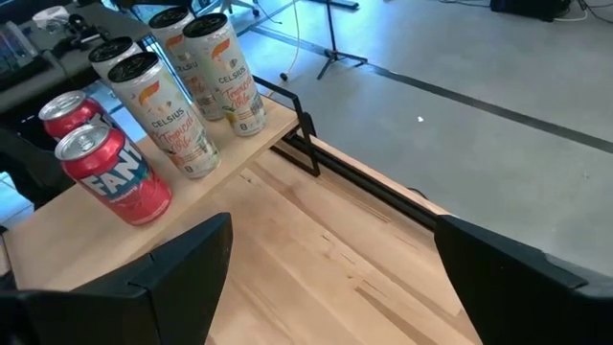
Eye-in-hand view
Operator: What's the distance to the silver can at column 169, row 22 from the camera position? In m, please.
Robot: 0.384 meters.
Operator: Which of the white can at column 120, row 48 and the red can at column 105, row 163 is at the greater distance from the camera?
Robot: The white can.
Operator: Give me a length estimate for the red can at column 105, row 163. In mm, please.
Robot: 126 millimeters.
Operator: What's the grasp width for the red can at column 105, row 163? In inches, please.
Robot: 2.5 inches.
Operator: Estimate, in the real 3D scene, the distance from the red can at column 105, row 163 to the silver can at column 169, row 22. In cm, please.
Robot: 19.8 centimeters.
